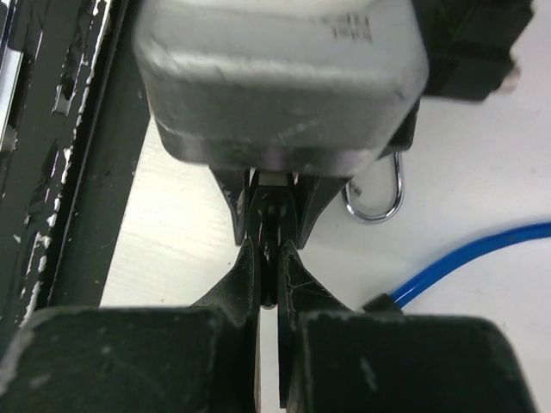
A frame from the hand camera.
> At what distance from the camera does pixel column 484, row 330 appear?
3.4cm
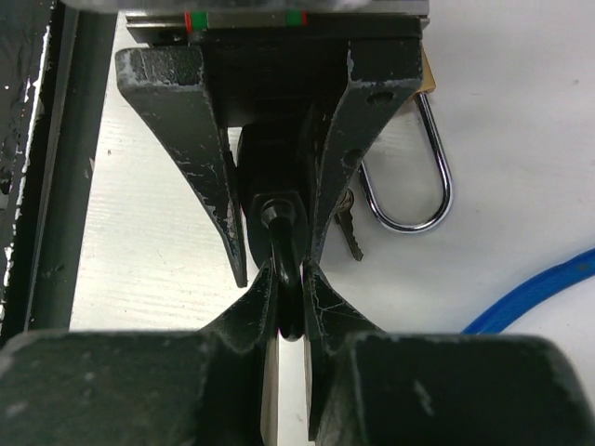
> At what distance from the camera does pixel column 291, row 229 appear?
14.1cm
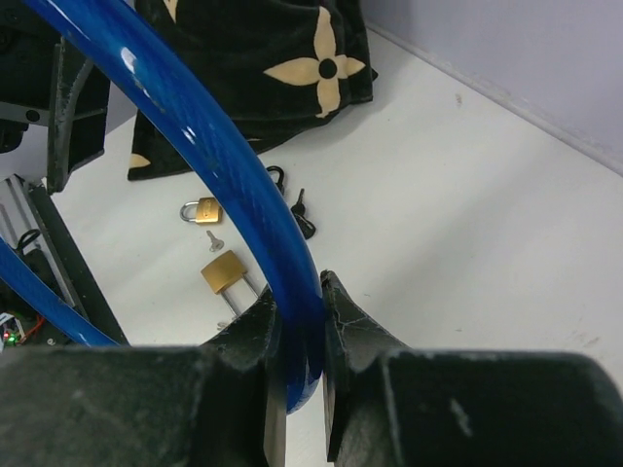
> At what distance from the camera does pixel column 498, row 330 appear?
48.0cm
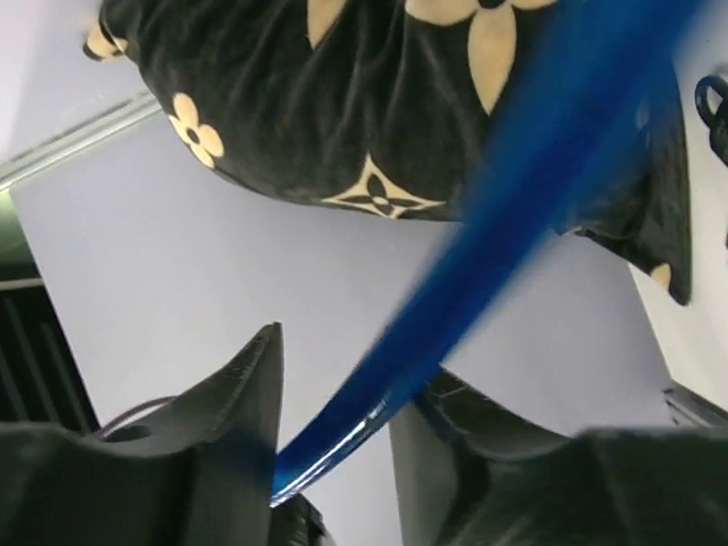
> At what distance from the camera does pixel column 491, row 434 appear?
7.4cm
